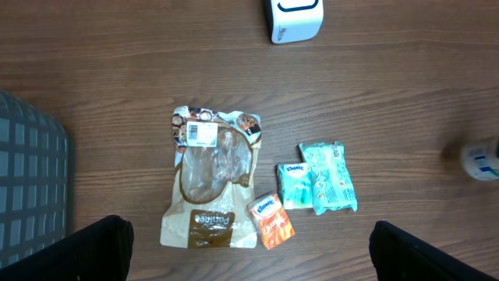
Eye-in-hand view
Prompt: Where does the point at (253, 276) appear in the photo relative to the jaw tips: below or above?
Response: below

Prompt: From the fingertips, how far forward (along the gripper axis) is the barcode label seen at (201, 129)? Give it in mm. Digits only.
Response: 306

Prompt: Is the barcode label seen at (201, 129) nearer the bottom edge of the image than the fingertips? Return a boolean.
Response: false

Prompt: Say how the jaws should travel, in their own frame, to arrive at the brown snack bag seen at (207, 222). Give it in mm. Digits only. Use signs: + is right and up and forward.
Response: (-68, -216, 229)

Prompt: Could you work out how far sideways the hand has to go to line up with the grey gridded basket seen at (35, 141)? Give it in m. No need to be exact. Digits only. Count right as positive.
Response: -0.27

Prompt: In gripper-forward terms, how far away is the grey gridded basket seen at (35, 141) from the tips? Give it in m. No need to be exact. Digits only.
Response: 0.21

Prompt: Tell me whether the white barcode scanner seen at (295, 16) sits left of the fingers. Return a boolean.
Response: false

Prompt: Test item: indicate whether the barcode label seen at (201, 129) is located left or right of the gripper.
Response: left

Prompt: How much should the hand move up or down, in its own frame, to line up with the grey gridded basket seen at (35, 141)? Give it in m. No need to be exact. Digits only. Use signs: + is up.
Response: -0.06

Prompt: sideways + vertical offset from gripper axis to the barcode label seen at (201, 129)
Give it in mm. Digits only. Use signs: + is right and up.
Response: (-80, -92)

